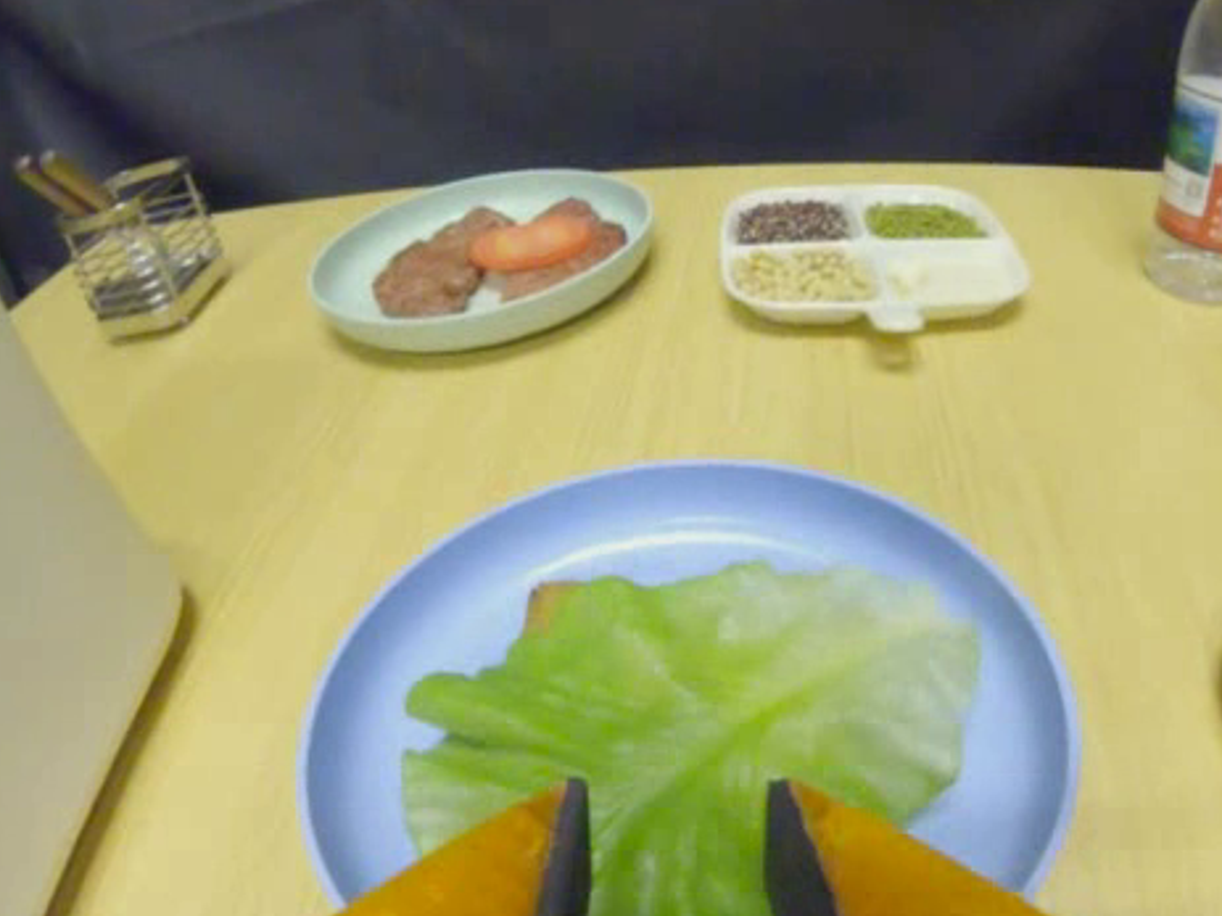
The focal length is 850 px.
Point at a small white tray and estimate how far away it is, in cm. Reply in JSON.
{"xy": [951, 278], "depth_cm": 42.7}
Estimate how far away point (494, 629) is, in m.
0.259
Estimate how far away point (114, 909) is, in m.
0.169
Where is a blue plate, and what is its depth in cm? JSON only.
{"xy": [645, 521], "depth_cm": 29.2}
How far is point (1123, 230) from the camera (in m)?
0.503
